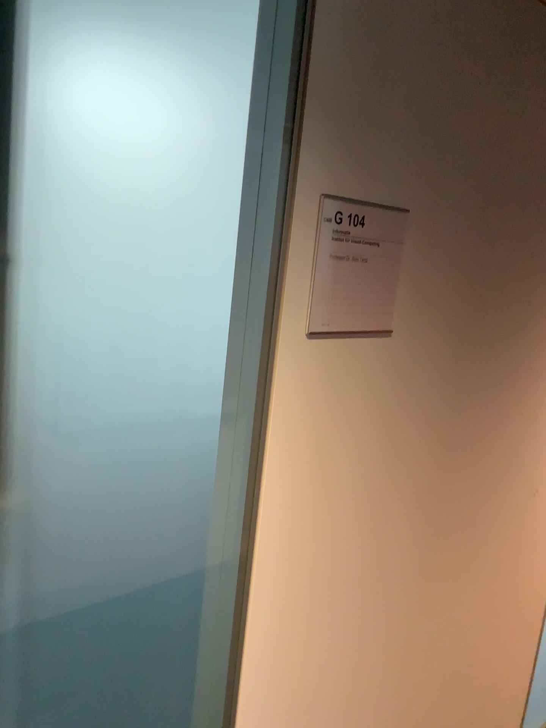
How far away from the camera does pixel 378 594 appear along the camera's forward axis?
1.24 m

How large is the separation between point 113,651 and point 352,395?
0.56m

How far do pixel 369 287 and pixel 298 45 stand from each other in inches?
15.3

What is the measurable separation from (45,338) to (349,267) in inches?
18.9

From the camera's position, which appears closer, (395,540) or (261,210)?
(261,210)

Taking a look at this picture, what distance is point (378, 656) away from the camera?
1.29m

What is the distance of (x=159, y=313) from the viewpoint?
893mm

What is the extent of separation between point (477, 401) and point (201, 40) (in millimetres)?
936

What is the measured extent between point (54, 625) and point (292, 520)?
1.30ft

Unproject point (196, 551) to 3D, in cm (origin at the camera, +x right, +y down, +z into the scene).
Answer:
(-13, 33, 103)

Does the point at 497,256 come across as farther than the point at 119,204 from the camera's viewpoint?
Yes

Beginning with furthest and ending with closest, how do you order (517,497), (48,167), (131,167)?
(517,497) > (131,167) > (48,167)

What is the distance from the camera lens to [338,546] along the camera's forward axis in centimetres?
112

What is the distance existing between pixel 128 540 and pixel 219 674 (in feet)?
0.98

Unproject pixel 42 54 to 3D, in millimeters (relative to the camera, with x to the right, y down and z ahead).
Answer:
(-273, -359, 719)

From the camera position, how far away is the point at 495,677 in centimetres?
171

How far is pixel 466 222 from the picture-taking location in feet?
3.90

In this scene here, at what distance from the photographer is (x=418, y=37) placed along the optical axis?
989 millimetres

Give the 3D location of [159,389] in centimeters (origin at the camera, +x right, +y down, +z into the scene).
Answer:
(-17, 5, 92)

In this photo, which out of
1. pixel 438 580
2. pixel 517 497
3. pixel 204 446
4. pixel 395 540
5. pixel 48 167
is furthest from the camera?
pixel 517 497

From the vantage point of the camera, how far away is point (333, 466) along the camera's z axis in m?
1.06

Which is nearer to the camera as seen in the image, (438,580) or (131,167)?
(131,167)

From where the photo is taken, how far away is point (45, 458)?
2.69ft
